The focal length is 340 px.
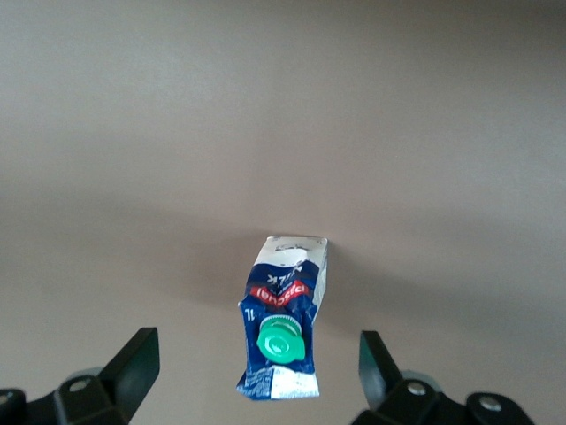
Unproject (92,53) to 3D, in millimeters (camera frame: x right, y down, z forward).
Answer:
(-233, -193, 409)

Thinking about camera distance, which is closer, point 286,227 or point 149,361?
point 149,361

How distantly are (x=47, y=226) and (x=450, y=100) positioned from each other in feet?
1.752

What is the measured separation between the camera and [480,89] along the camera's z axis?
36.5 cm

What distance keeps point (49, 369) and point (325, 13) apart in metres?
0.624

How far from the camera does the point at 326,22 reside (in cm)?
37.1

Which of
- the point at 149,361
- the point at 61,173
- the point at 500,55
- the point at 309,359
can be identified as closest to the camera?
the point at 149,361

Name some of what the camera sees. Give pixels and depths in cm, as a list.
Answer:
- milk (284,340): 23.9 cm

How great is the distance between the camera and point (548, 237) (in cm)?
38.8

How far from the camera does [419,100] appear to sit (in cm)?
37.5

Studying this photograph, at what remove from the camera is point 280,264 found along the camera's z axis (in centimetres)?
32.6

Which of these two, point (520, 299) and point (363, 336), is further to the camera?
point (520, 299)

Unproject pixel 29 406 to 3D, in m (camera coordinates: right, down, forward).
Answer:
(-0.079, 0.059, 0.104)

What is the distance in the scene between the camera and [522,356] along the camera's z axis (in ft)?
1.379

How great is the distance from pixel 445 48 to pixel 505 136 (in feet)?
0.382

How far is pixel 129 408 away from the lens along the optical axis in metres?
0.122

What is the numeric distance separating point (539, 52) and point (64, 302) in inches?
26.19

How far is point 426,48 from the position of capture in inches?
14.32
